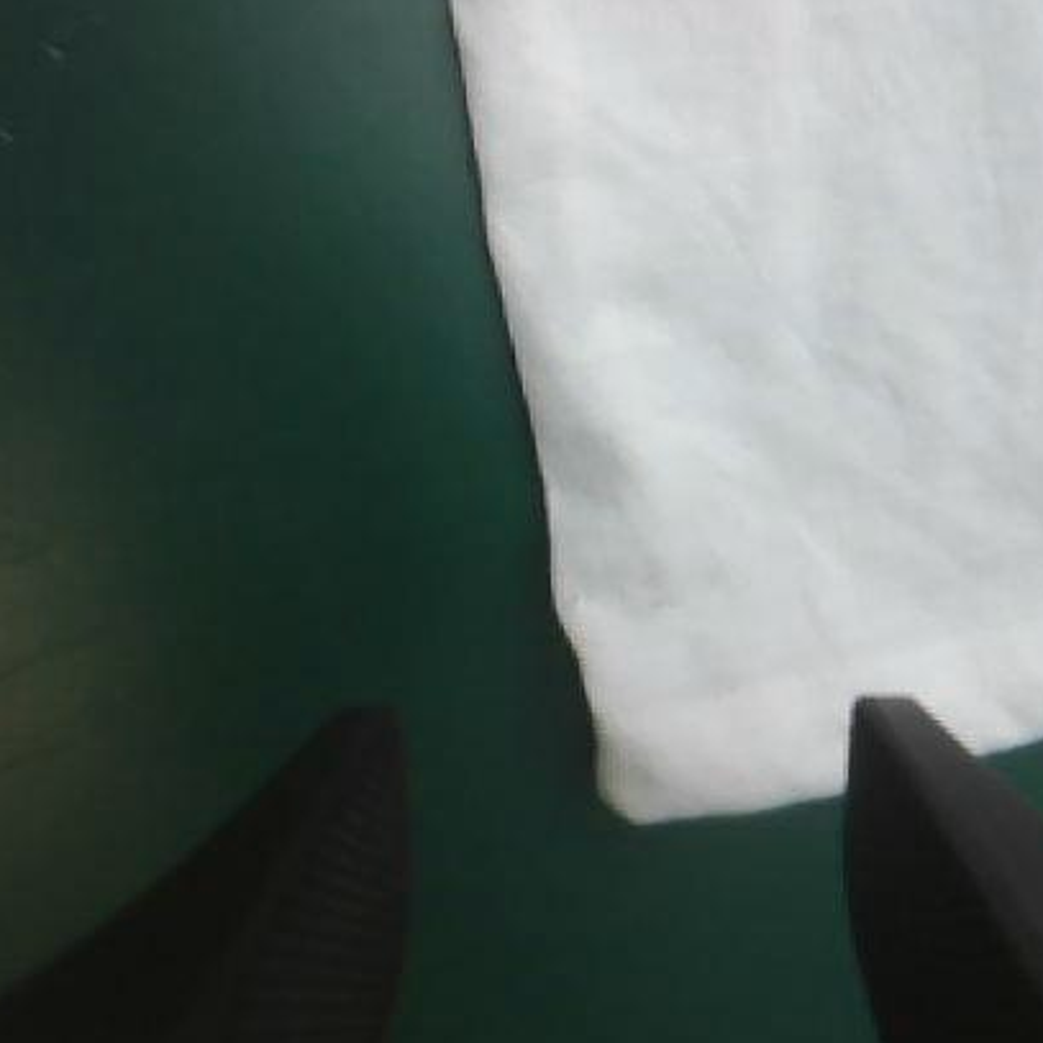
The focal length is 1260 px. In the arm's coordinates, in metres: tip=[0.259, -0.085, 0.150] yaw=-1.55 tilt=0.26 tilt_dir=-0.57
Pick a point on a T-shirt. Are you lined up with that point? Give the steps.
T-shirt: at (962, 293)
Where the gripper would land: (557, 602)
Gap right in the picture ≈ 0.064 m
Gap up in the picture ≈ 0.045 m
Picture right, in the arm's axes = (cos(yaw), sin(yaw)) = (cos(-1.55), sin(-1.55)) = (0.021, -1.000)
Picture up, in the arm's axes = (-sin(yaw), cos(yaw)) = (1.000, 0.021)
Move = gap right × picture right + gap up × picture up = 0.064 × (0.021, -1.000) + 0.045 × (1.000, 0.021) = (0.046, -0.063) m
Target = tip + move = (0.259, -0.085) + (0.046, -0.063) = (0.305, -0.148) m
Distance to move = √(0.046² + (-0.063)²) = 0.078 m
Lined up (within 0.02 m)? 0.078 ≥ 0.02, so no
